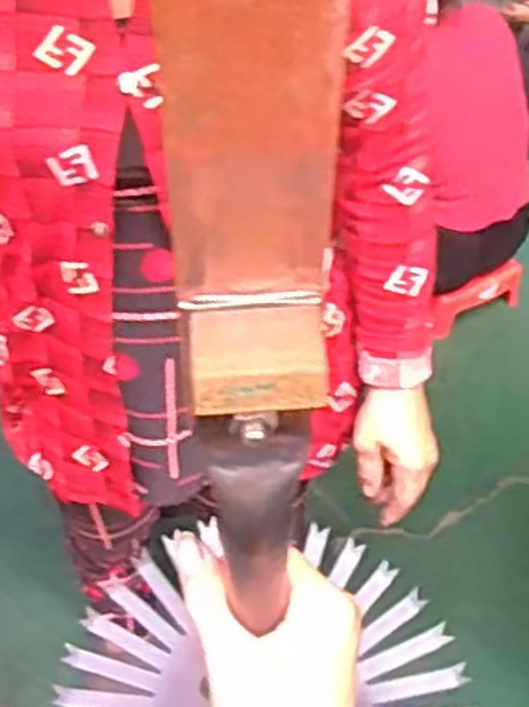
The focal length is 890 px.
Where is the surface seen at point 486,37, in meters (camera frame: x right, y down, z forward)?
(0.428, -0.614, 1.731)

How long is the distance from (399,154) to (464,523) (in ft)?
3.594

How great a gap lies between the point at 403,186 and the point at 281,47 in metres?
0.585

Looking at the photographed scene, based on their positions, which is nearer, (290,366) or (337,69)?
(337,69)

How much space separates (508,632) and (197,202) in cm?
157.2

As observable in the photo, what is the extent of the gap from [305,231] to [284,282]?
0.018 metres

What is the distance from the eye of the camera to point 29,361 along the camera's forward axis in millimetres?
785

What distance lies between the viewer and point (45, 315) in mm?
733

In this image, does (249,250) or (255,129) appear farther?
(249,250)

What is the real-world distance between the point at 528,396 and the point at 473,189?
0.520m

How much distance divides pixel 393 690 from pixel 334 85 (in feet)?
1.256

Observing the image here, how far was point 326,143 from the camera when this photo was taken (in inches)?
7.97

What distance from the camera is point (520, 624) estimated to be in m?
1.646

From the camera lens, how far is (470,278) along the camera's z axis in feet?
6.720

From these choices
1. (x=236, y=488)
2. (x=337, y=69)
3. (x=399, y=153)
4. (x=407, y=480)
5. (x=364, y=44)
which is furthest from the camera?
(x=407, y=480)

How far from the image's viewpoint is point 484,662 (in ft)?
5.223

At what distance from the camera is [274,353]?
0.230 metres

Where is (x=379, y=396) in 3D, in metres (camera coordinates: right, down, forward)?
(0.103, 0.038, 0.829)

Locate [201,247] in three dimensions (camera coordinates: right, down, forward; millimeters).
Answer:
(-16, -27, 225)

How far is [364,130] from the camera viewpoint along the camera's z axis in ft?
2.336

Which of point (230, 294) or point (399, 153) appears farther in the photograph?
point (399, 153)

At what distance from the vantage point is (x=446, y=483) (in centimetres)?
171.9

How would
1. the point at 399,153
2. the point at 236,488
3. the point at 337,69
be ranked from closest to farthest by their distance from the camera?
the point at 337,69, the point at 236,488, the point at 399,153
